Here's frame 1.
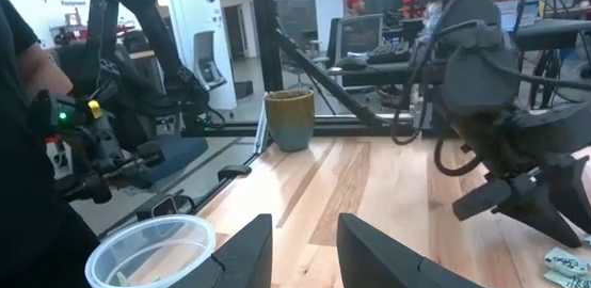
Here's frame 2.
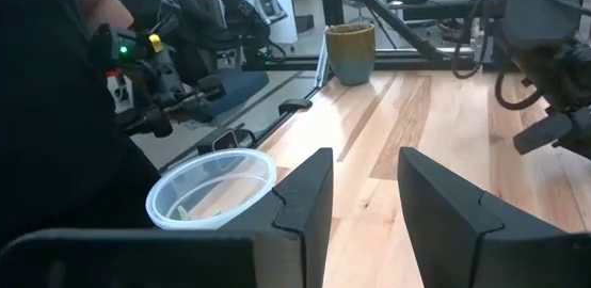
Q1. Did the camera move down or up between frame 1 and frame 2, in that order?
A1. down

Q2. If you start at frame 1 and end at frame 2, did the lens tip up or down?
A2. down

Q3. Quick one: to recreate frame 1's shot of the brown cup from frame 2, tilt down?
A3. no

